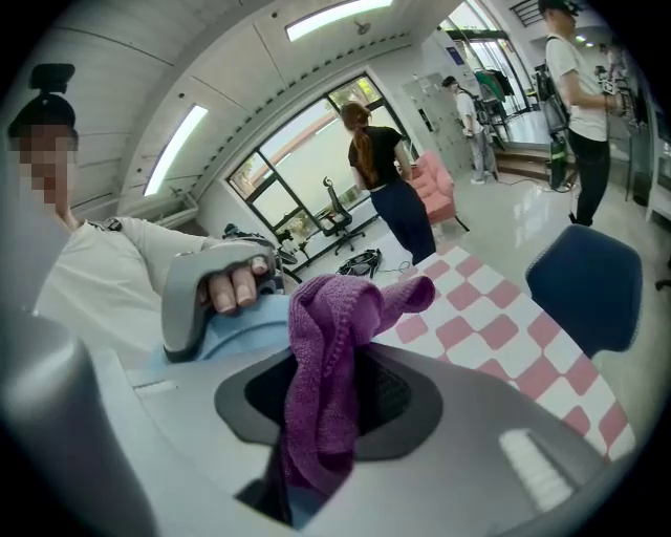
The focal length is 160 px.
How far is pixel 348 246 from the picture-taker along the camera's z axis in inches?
116.80

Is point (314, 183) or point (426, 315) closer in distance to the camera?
point (426, 315)

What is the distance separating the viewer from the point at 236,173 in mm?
2919

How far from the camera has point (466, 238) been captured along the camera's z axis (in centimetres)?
139.3

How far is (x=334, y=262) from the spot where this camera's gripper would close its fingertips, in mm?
2748

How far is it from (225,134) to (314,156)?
5.657 feet

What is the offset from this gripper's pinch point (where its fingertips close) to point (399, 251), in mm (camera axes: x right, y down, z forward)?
(904, -229, 1863)

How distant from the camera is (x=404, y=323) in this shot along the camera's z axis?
441mm

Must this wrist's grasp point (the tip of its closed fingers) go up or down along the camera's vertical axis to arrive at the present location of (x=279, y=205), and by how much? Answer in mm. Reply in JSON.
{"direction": "up", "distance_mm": 1375}

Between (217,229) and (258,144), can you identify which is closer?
(258,144)

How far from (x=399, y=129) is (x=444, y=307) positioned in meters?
3.816

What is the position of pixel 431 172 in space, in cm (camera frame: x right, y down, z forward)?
(117.8, -108.4, 153.1)

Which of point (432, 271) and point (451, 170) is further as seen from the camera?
point (451, 170)

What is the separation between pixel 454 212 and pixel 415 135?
2.225 meters

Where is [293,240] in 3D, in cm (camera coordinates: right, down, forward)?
(-86.8, -54.5, 352.9)

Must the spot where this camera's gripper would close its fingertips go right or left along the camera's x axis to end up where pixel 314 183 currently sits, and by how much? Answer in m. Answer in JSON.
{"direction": "left", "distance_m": 0.355}

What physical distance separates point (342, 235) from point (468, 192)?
2.300 metres

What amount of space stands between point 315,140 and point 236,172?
72.09 inches

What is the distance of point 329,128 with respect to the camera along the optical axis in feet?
8.542

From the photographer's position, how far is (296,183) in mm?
3106

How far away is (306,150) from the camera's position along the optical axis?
2.813 meters

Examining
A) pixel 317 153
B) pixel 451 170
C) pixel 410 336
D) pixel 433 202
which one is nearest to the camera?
pixel 410 336

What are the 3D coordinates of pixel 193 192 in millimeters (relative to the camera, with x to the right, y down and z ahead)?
(-3072, -1612, 2695)

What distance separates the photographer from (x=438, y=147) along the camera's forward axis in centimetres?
204.5

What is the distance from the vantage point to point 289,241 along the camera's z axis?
3.504m

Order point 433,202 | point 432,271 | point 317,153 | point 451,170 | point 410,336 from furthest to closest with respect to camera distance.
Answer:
point 317,153
point 451,170
point 433,202
point 432,271
point 410,336

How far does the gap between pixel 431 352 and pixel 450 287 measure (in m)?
0.206
